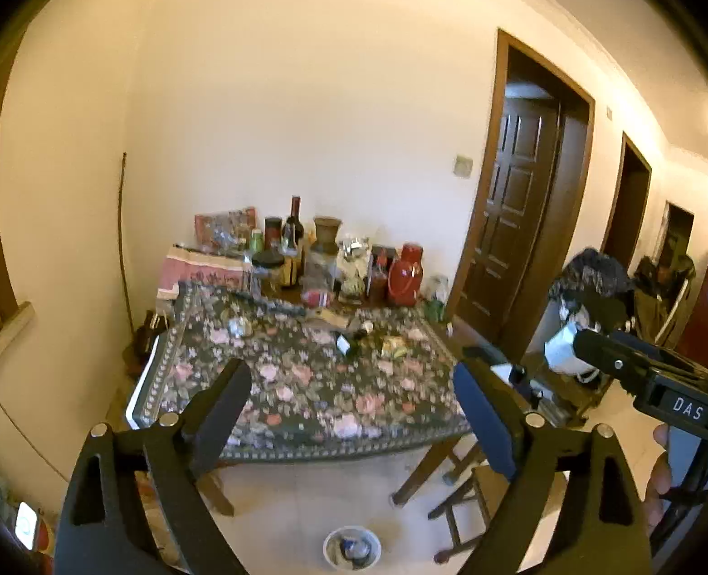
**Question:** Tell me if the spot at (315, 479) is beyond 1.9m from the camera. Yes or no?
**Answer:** No

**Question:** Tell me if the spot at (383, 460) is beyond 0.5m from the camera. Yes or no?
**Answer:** Yes

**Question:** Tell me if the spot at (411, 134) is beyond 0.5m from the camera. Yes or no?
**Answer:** Yes

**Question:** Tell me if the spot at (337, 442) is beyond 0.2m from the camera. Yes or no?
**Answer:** Yes

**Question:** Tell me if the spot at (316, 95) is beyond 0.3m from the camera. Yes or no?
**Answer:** Yes

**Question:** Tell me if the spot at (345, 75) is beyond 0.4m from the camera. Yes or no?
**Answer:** Yes

